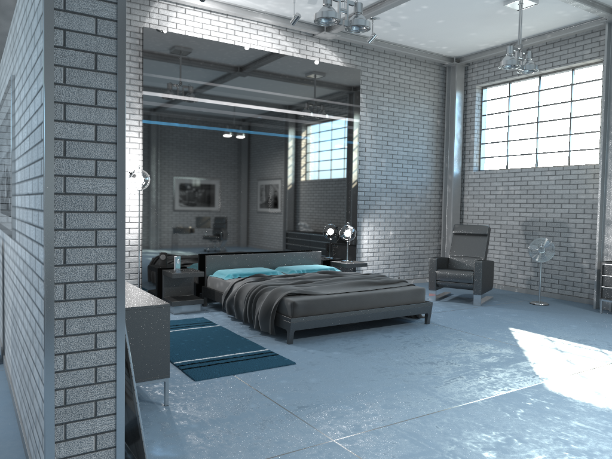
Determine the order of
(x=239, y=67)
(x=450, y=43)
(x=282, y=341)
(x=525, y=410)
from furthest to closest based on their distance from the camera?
(x=450, y=43) → (x=239, y=67) → (x=282, y=341) → (x=525, y=410)

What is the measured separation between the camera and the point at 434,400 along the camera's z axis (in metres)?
3.71

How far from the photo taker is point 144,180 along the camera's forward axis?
6130mm

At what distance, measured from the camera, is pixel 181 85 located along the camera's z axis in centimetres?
680

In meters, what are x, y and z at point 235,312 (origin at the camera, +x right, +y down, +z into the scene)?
(-0.79, 0.94, 5.94)

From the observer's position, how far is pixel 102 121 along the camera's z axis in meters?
2.18

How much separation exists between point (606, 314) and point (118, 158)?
22.2 ft

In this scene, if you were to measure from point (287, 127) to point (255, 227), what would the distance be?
60.2 inches

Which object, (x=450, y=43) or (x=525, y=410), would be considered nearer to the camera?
(x=525, y=410)

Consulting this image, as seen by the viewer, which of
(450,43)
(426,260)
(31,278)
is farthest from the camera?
(426,260)

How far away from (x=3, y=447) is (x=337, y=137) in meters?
6.27

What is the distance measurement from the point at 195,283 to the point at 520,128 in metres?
5.84

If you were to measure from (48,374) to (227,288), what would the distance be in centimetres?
412

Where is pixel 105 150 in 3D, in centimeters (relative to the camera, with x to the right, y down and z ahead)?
(-83, -33, 219)

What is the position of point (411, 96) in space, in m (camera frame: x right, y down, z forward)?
(1.82, -2.30, 9.16)

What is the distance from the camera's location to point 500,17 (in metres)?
7.33

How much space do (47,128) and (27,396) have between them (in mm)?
1524

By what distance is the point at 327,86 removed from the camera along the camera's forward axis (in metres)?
8.03

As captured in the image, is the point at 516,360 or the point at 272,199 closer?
the point at 516,360

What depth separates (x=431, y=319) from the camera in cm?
639

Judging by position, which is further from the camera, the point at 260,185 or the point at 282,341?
the point at 260,185

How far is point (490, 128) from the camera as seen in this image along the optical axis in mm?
9273

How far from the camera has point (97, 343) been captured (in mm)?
2215
